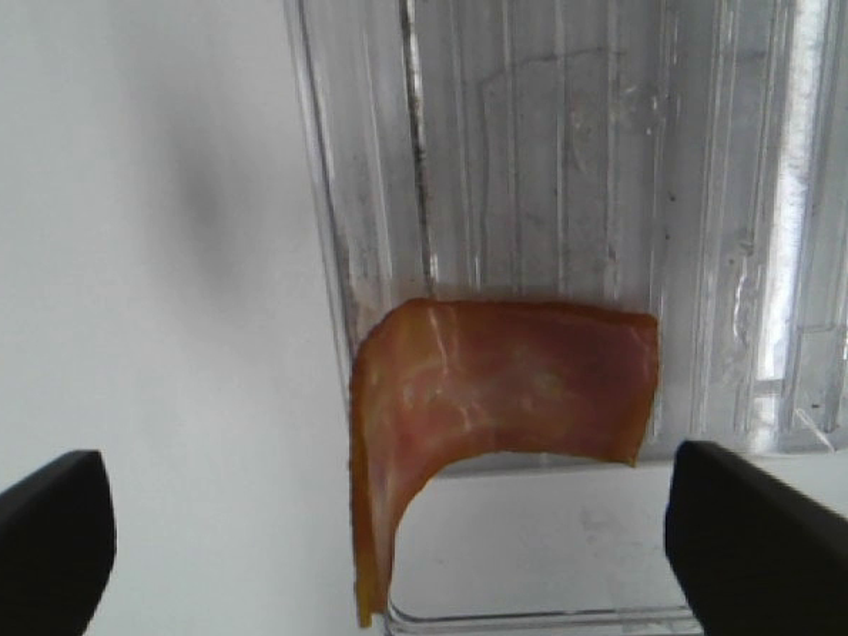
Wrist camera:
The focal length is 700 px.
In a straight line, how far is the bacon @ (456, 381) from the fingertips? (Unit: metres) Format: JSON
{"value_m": 0.060}
